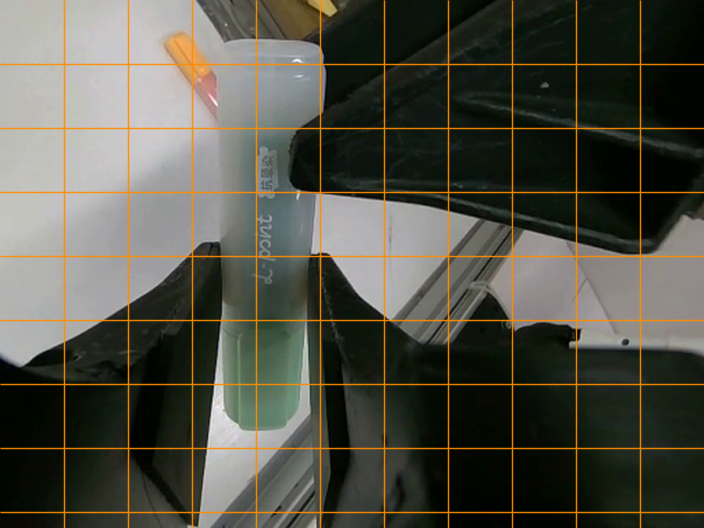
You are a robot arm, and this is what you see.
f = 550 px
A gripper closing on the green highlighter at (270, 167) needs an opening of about 2.2 cm.
